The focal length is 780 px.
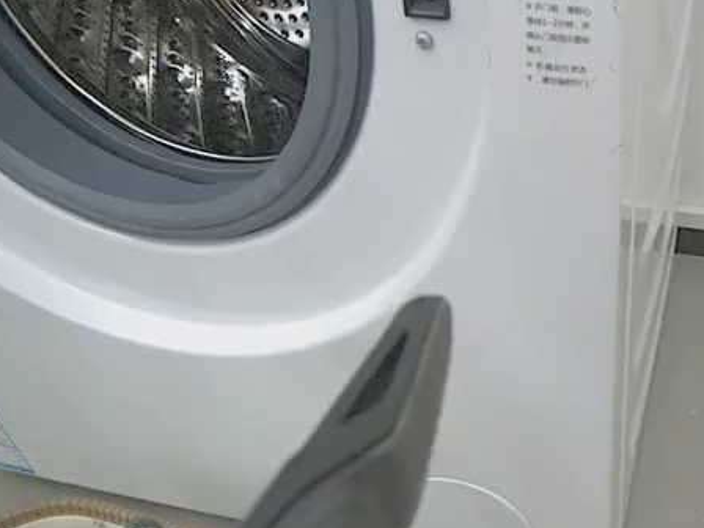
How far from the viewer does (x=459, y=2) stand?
14.54 inches

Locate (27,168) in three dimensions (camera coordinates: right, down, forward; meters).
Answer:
(-0.202, -0.062, 0.584)

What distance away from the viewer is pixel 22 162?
58.3cm

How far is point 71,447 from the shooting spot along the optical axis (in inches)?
29.65

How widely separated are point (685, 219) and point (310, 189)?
0.630m

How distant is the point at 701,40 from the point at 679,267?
0.986 ft

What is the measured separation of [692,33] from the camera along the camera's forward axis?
79.5cm

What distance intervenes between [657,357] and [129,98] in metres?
0.571

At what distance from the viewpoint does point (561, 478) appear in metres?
0.512

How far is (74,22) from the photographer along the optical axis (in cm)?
64.7

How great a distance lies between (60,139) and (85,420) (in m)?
0.239

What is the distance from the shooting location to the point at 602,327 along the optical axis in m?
0.419

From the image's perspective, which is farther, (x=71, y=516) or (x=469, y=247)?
(x=71, y=516)

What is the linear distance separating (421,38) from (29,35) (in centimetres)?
35.7

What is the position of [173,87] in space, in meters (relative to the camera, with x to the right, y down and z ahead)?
(-0.129, -0.134, 0.655)

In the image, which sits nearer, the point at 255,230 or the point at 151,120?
the point at 255,230

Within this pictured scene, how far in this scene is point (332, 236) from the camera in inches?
19.58

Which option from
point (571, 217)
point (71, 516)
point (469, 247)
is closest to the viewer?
point (571, 217)

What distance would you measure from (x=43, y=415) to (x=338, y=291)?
34.3 cm

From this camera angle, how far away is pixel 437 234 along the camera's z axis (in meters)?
0.445

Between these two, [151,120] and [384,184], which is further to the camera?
[151,120]

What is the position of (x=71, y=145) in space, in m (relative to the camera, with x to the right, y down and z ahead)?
(-0.184, -0.081, 0.608)

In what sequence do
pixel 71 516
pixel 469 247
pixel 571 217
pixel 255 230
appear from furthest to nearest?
pixel 71 516 → pixel 255 230 → pixel 469 247 → pixel 571 217
